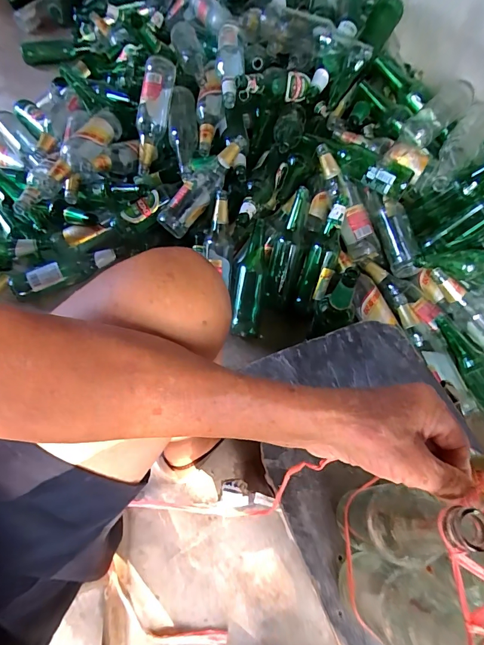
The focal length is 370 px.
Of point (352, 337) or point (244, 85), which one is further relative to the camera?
point (244, 85)

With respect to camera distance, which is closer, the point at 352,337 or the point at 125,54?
the point at 352,337

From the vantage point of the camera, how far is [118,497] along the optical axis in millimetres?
340

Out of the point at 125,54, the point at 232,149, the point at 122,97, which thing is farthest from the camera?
the point at 125,54

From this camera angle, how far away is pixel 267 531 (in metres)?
0.665

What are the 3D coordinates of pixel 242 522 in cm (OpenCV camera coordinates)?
(0.2, 36.5, 67.2)

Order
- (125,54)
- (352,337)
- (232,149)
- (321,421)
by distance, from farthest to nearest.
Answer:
(125,54) > (232,149) > (352,337) > (321,421)

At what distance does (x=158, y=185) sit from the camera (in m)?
0.889

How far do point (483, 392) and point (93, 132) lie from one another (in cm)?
103.0

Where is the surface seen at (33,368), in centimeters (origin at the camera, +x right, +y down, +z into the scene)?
(-11.9, 2.6, 21.1)

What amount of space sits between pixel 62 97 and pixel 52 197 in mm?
412

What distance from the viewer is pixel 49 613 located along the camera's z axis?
0.334 metres

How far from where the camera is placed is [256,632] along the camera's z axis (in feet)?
1.980

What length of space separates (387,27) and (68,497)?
1.164 m

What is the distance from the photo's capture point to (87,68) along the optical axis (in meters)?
1.194

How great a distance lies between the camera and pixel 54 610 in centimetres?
34.0

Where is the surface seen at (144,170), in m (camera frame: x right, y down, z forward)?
(-0.239, -0.372, 0.902)

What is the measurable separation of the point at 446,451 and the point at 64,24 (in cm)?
206.8

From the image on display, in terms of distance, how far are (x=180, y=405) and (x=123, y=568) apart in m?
0.568

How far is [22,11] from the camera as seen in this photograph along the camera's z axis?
1.761 metres

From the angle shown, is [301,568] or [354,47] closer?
[301,568]

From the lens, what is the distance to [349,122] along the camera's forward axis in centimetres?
85.7

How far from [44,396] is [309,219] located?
2.511 feet
